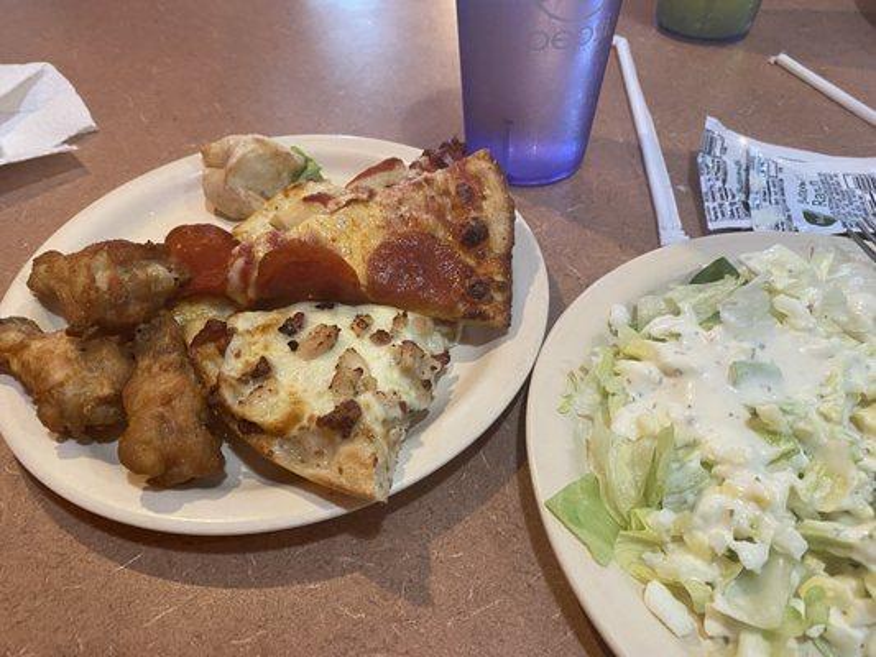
### In this picture, how far from the camera is the pepperoni slice @ (306,275)?
45.2 cm

### Between pixel (561,289) and pixel (423,10), which is at greater depth?
pixel (423,10)

### How far away does the white drinking straw @ (650,151) sit from the point where this was shot?
59.9 cm

### depth from camera for pixel (548,464)
40.7 cm

### Between the pepperoni slice @ (306,275) and the white drinking straw @ (650,151), what's the distance?
24.0 cm

